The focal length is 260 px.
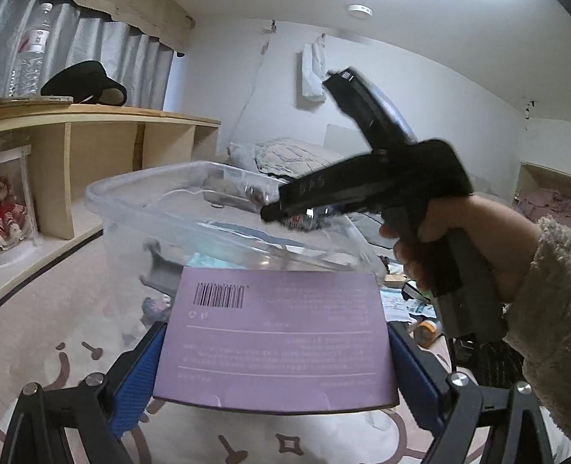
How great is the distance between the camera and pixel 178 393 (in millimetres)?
77

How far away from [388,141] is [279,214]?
0.122m

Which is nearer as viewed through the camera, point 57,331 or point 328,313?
point 328,313

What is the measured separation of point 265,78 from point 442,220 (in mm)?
1359

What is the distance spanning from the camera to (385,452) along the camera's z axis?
19.6 cm

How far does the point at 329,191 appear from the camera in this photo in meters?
0.160

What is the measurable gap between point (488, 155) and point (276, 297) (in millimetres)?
1804

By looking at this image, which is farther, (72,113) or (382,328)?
(72,113)

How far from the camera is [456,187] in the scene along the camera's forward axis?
0.393 ft

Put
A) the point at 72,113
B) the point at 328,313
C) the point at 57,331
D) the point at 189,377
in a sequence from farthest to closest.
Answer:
the point at 72,113
the point at 57,331
the point at 328,313
the point at 189,377

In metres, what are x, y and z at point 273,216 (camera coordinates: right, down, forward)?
(-0.011, -0.015, 0.244)

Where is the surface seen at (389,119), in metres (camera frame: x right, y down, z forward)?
(0.065, -0.071, 0.144)

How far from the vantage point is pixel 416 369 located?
0.240ft

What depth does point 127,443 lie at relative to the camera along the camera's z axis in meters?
0.142

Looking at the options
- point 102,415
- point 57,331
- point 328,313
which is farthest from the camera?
point 57,331

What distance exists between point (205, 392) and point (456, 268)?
15.3 centimetres

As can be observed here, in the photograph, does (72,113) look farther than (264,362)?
Yes

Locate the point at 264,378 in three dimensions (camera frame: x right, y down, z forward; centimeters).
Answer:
(-0.7, 5.3, 8.4)

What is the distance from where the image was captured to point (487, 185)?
1.308m

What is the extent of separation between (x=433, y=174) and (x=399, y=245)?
0.201 feet

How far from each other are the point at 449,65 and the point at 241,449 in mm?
1767

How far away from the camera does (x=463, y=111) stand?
1.177 metres

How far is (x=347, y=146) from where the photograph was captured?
4.307 ft
